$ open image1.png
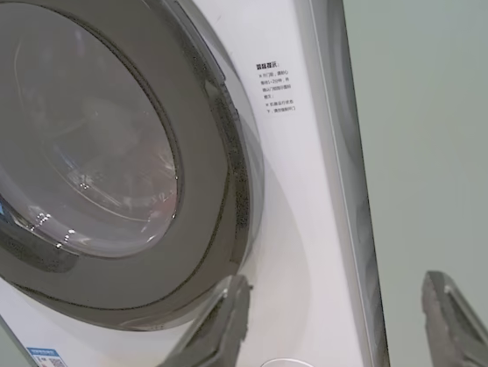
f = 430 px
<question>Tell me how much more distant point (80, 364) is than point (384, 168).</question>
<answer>Compared with point (384, 168), point (80, 364) is farther from the lens by 35.1 centimeters.</answer>
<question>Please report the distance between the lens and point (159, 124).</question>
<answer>The distance between the lens and point (159, 124) is 49.8 centimeters.</answer>
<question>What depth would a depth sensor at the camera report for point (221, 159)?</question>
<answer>The camera depth at point (221, 159) is 44.1 centimeters.</answer>
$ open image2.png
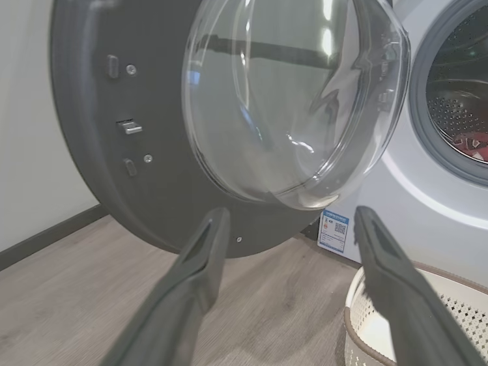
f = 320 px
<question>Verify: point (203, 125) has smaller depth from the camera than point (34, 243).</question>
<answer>yes</answer>
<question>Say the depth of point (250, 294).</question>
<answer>The distance between the camera and point (250, 294) comes out to 76.6 centimeters.</answer>
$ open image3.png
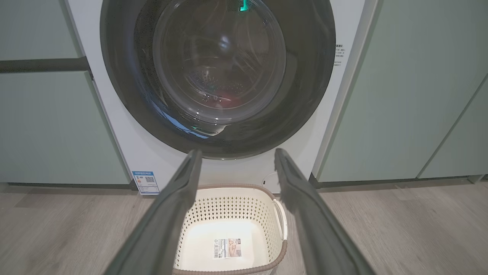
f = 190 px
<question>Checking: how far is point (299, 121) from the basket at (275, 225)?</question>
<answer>Measured in 3D, the distance from point (299, 121) to the basket at (275, 225) is 28.6 centimeters.</answer>
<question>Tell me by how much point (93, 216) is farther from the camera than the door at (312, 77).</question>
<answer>Point (93, 216) is more remote from the camera than the door at (312, 77) by 23.0 centimeters.</answer>
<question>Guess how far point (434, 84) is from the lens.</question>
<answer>The estimated depth of point (434, 84) from the camera is 48.8 centimeters.</answer>
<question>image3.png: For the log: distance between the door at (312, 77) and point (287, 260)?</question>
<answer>The vector from the door at (312, 77) to point (287, 260) has a length of 50.4 centimeters.</answer>
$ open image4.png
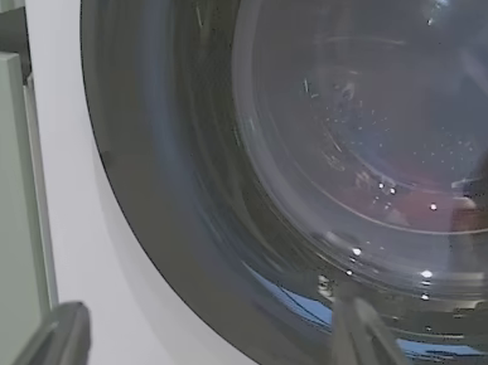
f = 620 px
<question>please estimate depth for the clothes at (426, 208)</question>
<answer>The camera depth at the clothes at (426, 208) is 45.2 centimeters.</answer>
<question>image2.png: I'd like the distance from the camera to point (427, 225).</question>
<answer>The range from the camera to point (427, 225) is 59.7 centimeters.</answer>
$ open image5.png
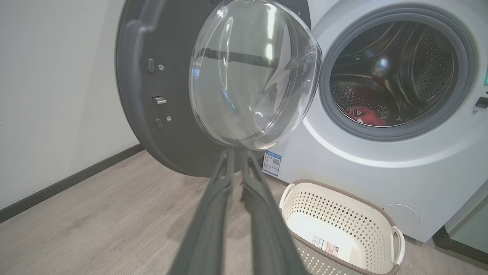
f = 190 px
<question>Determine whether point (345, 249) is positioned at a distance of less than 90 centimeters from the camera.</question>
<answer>yes</answer>
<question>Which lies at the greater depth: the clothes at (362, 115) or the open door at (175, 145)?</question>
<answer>When the clothes at (362, 115) and the open door at (175, 145) are compared by camera distance, the farther is the clothes.</answer>
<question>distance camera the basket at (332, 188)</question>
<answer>The estimated depth of the basket at (332, 188) from the camera is 60.1 centimeters.</answer>
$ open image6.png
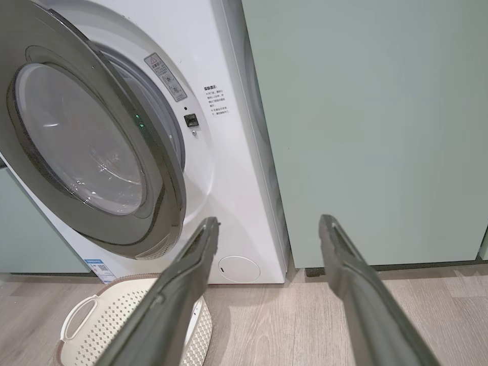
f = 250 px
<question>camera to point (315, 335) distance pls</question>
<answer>Point (315, 335) is at a depth of 54.2 centimeters.</answer>
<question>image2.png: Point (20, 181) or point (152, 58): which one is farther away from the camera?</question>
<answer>Of point (20, 181) and point (152, 58), the one sitting further away is point (20, 181).</answer>
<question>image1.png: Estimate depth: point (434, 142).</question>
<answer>The camera depth at point (434, 142) is 39.5 centimeters.</answer>
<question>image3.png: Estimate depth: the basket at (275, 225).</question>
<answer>The estimated depth of the basket at (275, 225) from the camera is 50.5 centimeters.</answer>
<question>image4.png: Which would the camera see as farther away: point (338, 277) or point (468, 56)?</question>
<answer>Between point (468, 56) and point (338, 277), the one that lies farther from the camera is point (338, 277).</answer>
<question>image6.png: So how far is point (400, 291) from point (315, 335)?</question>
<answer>Point (400, 291) and point (315, 335) sit about 23.9 centimeters from each other.</answer>
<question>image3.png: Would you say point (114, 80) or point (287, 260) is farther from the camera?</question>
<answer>Depth comparison of point (114, 80) and point (287, 260): the farther is point (287, 260).</answer>
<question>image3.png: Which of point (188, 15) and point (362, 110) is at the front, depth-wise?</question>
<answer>Of point (188, 15) and point (362, 110), the shallower in depth is point (188, 15).</answer>
